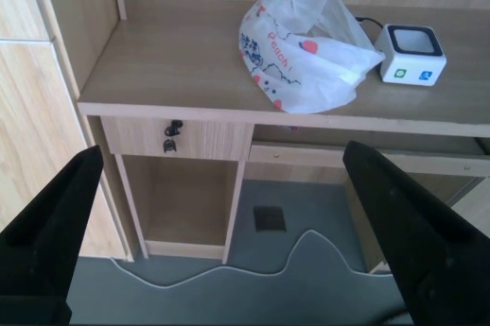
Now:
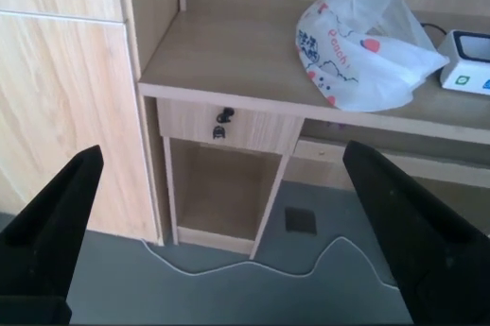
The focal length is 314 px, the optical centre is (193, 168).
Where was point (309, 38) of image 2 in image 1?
[251, 41]
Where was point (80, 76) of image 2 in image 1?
[13, 100]
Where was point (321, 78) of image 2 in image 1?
[266, 82]
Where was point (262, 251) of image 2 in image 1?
[234, 255]
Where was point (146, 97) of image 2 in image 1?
[89, 117]
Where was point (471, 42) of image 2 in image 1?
[405, 36]
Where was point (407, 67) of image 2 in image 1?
[345, 66]
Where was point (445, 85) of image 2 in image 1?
[385, 79]
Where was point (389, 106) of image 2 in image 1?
[333, 105]
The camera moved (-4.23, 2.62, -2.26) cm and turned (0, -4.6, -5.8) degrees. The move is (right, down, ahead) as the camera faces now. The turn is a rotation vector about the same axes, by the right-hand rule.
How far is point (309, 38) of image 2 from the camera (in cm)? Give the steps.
Match in image 1: (251, 41)
Lens distortion: small
Without the rotation = (251, 41) rotated by (0, 4.6, 5.8) degrees = (290, 46)
Shift in x = 290 − 309 = -19 px
Pixels from centre = 290 − 193 = 97 px
Depth = (focal length × move right − pixels from centre × move ahead) / shift = (314 × (-4.23) − 97 × (-2.26)) / (-19) = (-1328.22 − (-219.22)) / (-19) = -1109 / (-19) = 58.4 cm
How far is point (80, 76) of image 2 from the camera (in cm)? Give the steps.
Match in image 1: (13, 100)
Lens distortion: small
Without the rotation = (13, 100) rotated by (0, 4.6, 5.8) degrees = (52, 87)
Shift in x = 52 − 80 = -28 px
Pixels from centre = 52 − 193 = -141 px
Depth = (focal length × move right − pixels from centre × move ahead) / shift = (314 × (-4.23) − (-141) × (-2.26)) / (-28) = (-1328.22 − 318.66) / (-28) = -1646.88 / (-28) = 58.8 cm
